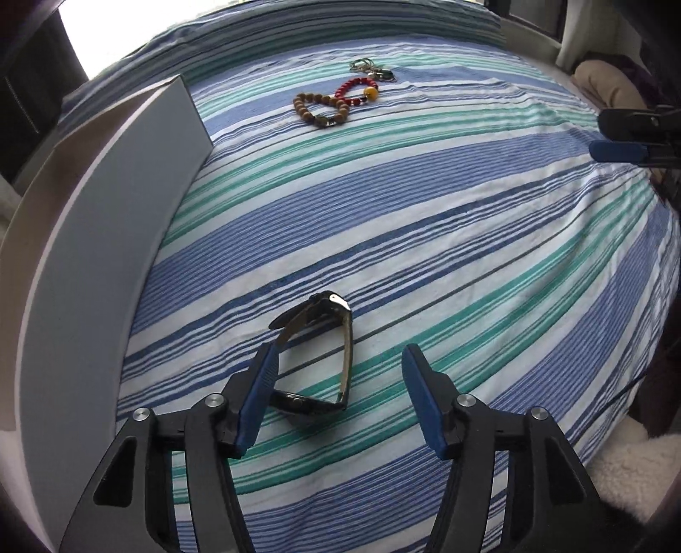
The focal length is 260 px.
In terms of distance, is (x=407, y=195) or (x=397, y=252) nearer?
(x=397, y=252)

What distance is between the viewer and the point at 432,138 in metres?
0.232

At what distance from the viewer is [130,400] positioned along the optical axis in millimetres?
147

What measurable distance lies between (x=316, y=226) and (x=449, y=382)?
0.482 feet

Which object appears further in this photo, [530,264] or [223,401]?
[530,264]

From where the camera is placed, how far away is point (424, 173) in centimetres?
21.1

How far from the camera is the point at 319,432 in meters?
0.138

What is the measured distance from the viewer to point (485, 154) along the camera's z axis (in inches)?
8.71

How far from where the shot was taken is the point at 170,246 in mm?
201

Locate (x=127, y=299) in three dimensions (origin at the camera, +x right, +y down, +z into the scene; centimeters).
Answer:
(-17.6, 1.5, 16.7)

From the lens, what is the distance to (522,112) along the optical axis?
261 millimetres

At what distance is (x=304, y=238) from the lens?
192 mm

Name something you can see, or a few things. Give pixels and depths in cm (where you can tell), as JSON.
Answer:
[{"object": "wooden bead bracelet", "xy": [319, 108]}, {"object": "wristwatch", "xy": [327, 353], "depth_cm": 15.8}, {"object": "red bead bracelet", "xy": [355, 89]}, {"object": "white box", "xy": [106, 221]}, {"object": "striped bedsheet", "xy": [447, 221], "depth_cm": 19.0}]

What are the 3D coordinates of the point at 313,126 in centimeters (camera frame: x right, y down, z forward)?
(-2.7, -16.8, 24.9)

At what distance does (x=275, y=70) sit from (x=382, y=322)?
45.2cm

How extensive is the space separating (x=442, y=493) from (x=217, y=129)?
42.5 centimetres

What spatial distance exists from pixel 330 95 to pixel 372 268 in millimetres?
256

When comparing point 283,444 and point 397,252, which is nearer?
point 283,444
